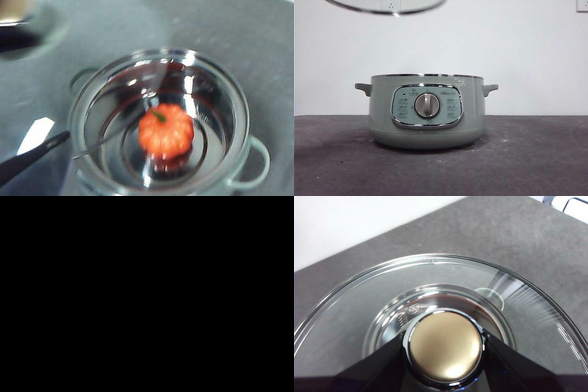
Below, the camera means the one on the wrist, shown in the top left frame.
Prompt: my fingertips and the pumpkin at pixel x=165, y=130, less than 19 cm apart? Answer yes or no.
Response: No.

